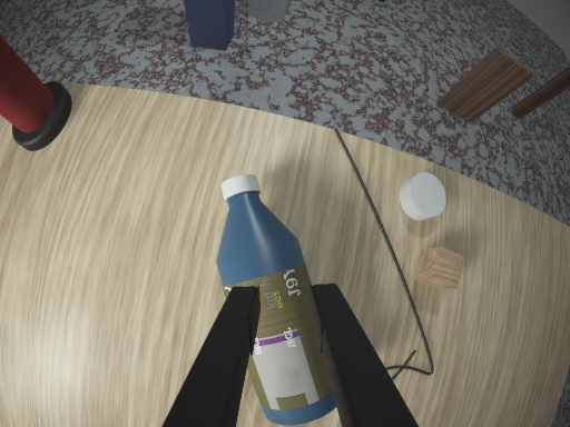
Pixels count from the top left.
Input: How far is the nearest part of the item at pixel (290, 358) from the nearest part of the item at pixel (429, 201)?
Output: 5 inches
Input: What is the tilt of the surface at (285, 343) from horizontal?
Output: 1 deg
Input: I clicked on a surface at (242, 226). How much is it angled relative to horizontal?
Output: 33 deg
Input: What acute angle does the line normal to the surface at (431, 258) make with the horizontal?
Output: 0 deg
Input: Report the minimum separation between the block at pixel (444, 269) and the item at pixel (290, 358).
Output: 4 inches
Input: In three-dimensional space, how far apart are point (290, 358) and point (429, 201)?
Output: 8 inches
